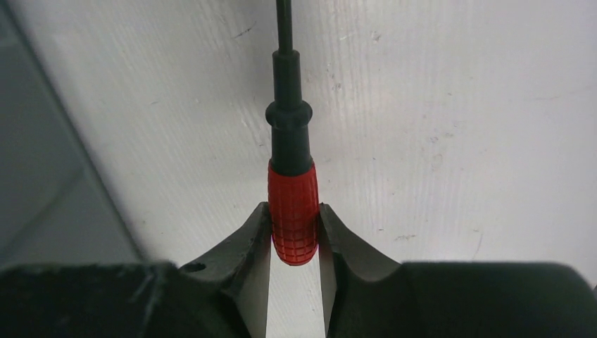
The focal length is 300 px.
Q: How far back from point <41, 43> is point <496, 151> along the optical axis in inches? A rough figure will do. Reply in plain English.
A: Around 2 inches, I think.
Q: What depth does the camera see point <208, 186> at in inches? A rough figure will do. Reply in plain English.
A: Roughly 8 inches.
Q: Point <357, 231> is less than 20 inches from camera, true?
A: yes
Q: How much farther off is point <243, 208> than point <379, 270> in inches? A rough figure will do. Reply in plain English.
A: About 6 inches.
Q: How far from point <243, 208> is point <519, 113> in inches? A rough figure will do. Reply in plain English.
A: That's roughly 8 inches.
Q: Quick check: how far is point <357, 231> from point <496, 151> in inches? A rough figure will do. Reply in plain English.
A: Roughly 4 inches in a straight line.
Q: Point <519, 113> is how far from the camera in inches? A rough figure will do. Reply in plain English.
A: About 7 inches.
